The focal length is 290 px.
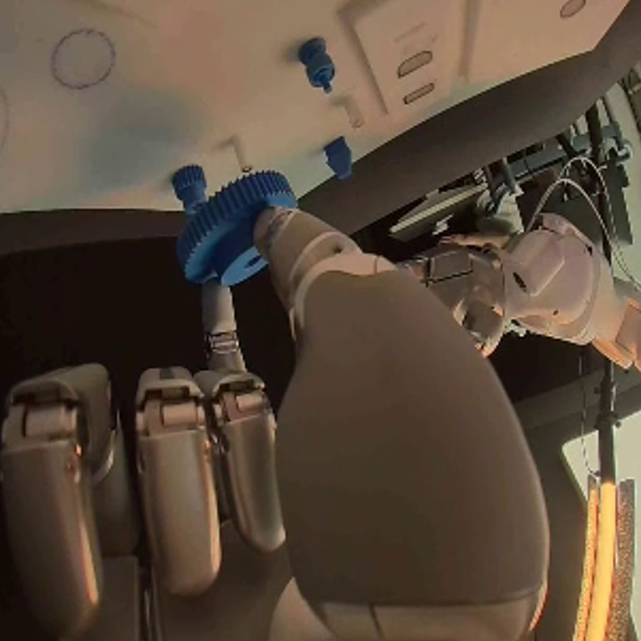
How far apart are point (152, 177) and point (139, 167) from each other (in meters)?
0.02

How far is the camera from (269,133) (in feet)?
0.57

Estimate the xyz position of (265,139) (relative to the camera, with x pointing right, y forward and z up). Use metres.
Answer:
(-0.036, 0.179, 0.099)

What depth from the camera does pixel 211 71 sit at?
4.17 inches

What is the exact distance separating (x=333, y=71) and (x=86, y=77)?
10.8cm

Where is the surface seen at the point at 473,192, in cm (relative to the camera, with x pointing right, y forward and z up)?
(89.6, 149.4, 59.9)

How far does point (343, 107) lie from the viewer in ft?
0.59

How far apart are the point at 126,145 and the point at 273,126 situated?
0.09m

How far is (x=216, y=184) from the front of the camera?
0.20 metres

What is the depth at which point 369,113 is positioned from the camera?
7.96 inches

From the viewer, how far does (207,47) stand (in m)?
0.09

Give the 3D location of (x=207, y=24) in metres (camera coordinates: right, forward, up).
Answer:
(-0.041, 0.083, 0.092)

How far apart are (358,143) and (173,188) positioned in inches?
6.40

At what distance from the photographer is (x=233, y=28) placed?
91 mm

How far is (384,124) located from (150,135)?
18.9cm

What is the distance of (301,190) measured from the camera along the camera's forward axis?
29.3 centimetres

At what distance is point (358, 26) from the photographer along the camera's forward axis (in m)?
0.11
